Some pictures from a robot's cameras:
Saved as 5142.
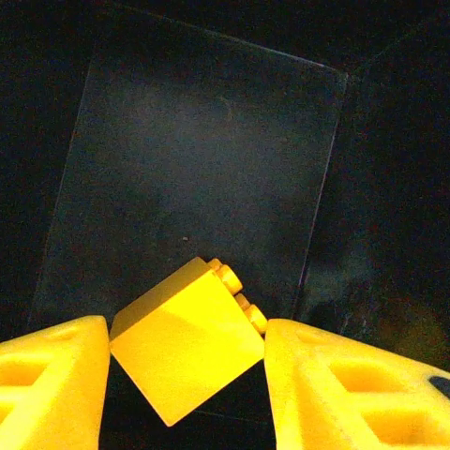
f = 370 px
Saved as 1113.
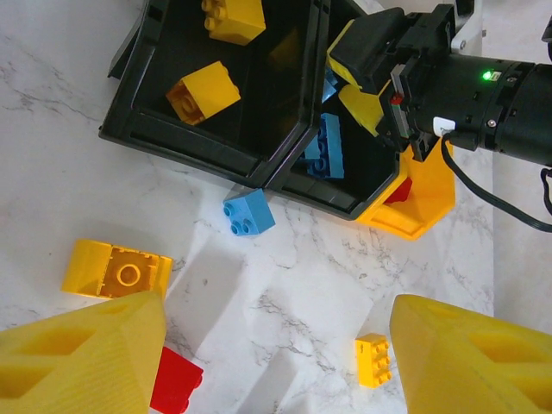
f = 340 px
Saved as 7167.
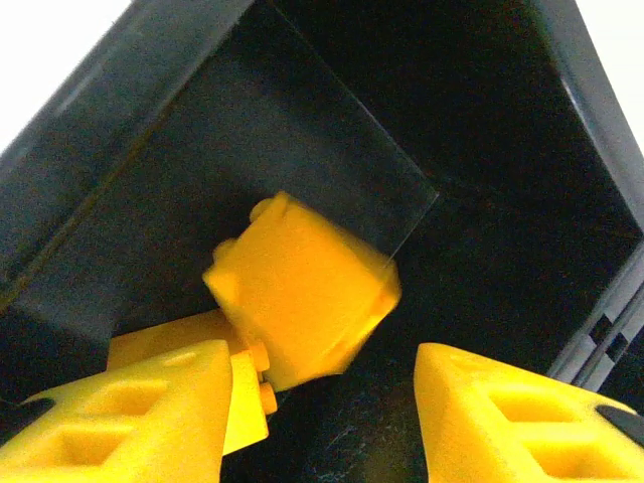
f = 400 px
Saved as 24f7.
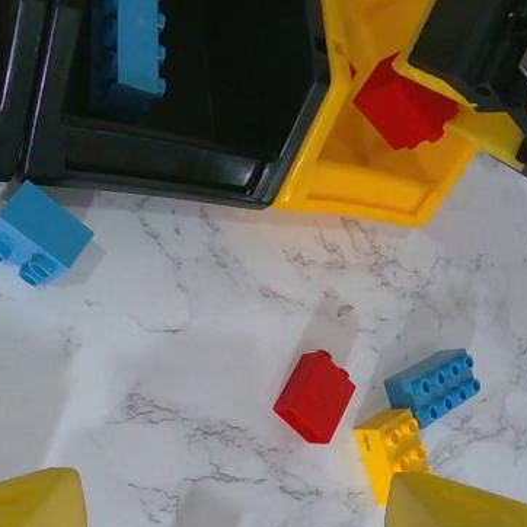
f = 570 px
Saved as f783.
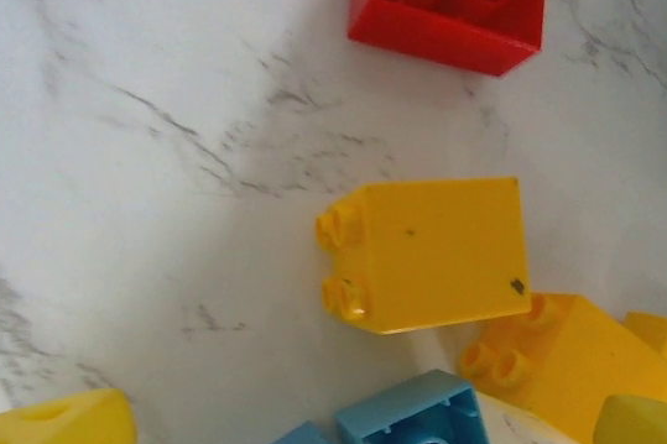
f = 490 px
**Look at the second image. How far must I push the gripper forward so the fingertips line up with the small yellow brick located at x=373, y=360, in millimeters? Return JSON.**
{"answer_mm": 161}

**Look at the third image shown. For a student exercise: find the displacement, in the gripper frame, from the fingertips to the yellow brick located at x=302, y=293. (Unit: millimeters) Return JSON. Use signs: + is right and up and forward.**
{"right_mm": -7, "up_mm": 4, "forward_mm": 22}

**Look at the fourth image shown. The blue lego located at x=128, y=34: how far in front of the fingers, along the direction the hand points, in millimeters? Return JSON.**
{"answer_mm": 201}

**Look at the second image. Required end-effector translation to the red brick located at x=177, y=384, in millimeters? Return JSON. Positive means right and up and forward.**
{"right_mm": -63, "up_mm": -126, "forward_mm": 57}

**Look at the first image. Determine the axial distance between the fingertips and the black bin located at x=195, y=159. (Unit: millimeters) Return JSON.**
{"answer_mm": 64}

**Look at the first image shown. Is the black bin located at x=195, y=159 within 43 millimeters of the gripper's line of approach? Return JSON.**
{"answer": true}

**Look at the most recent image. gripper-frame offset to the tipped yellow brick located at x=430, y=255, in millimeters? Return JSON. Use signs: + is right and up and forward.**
{"right_mm": 14, "up_mm": 23, "forward_mm": 25}

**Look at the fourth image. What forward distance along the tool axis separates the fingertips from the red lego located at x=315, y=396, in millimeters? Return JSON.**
{"answer_mm": 172}

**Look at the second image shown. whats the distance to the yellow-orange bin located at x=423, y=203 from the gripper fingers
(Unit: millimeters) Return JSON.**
{"answer_mm": 371}

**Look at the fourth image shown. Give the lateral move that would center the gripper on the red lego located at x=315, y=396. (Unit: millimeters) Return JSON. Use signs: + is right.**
{"right_mm": 40}

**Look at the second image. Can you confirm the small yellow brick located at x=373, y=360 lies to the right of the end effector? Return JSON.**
{"answer": true}

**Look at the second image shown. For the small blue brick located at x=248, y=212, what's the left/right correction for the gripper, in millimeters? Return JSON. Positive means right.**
{"right_mm": -24}

